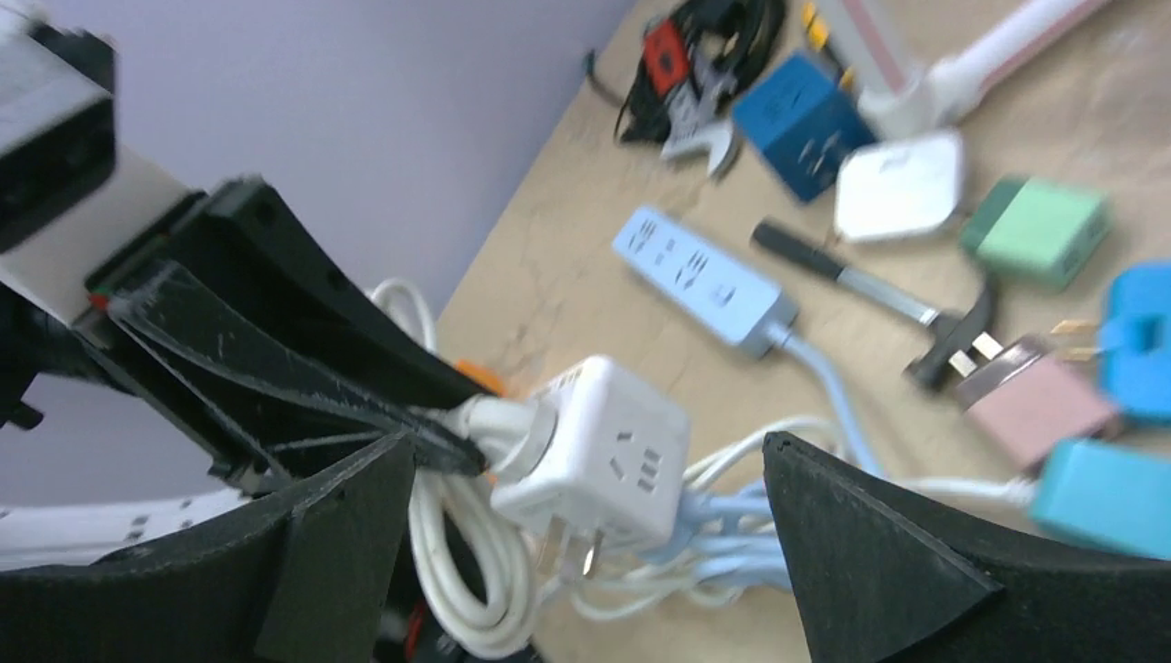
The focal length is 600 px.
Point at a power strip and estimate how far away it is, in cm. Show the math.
Position in the image: (729, 297)
Opposite edges: (682, 307), (724, 254)
Apparent size = √((724 - 682)² + (307 - 254)²) = 68 px
Real size ≈ 4.3 cm
Distance from the camera = focal length × real size / apparent size = 600 × 4.3 / 68 = 37.9 cm
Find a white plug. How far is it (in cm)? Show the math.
Position in the image: (599, 491)
Opposite edges: (570, 540), (639, 379)
Apparent size = √((639 - 570)² + (540 - 379)²) = 175 px
Real size ≈ 6.5 cm
Distance from the camera = focal length × real size / apparent size = 600 × 6.5 / 175 = 22.3 cm
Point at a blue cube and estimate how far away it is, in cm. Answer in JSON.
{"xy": [798, 120], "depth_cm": 34.9}
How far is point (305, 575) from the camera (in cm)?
9.1
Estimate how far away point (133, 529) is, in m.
0.385
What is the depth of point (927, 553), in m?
0.075
